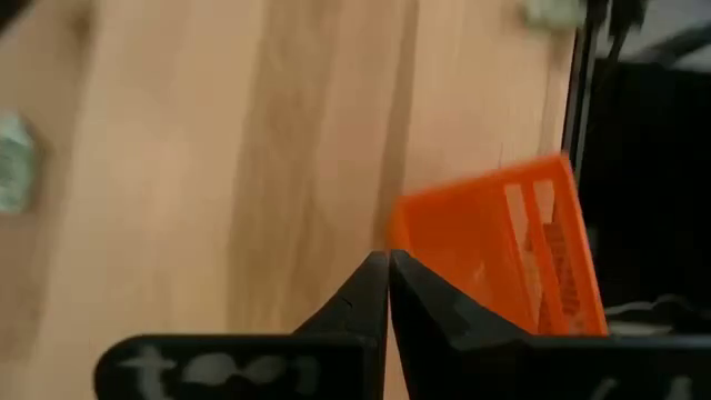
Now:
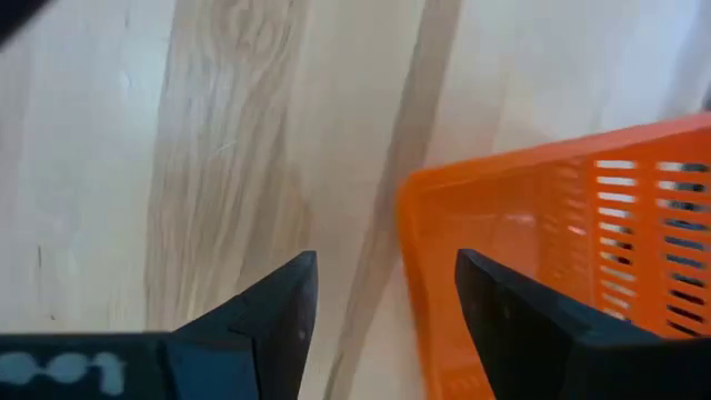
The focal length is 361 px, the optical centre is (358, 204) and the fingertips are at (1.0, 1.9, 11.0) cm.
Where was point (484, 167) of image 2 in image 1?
[439, 194]
